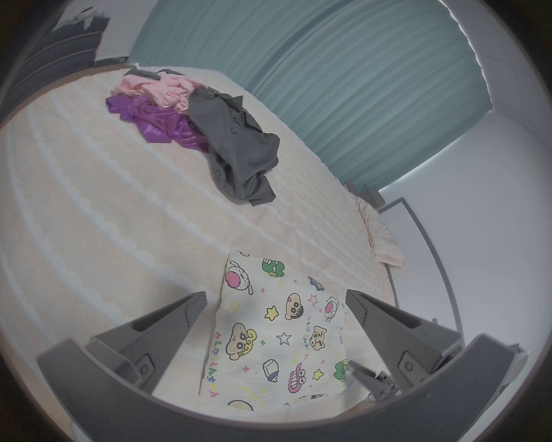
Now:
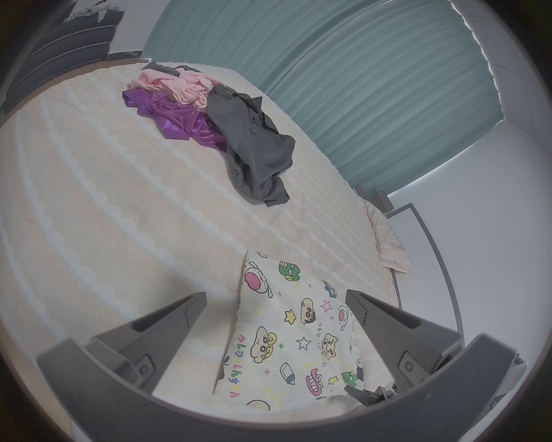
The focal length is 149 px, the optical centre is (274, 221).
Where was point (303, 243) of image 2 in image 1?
[291, 241]
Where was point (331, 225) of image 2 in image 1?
[320, 222]
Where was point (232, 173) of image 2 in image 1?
[215, 174]
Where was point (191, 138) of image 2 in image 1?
[173, 141]
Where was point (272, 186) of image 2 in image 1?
[256, 185]
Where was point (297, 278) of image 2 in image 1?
[282, 274]
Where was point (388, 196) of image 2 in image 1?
[379, 191]
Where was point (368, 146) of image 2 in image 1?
[358, 142]
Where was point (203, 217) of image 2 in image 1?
[185, 219]
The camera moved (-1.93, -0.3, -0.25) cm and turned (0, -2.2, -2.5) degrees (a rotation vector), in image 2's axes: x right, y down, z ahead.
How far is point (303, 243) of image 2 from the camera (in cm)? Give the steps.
In image 1: (291, 241)
Lens distortion: small
With the camera's turn undone = (291, 241) rotated by (0, 2.2, 2.5) degrees = (296, 242)
Parallax in x = 296 − 303 = -7 px, too small to triangulate
Depth by eye ≈ 35.8 cm
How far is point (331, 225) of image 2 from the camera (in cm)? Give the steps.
In image 1: (320, 222)
Lens distortion: small
With the camera's turn undone = (320, 222) rotated by (0, 2.2, 2.5) degrees = (326, 224)
Parallax in x = 326 − 331 = -5 px, too small to triangulate
Depth by eye ≈ 52.7 cm
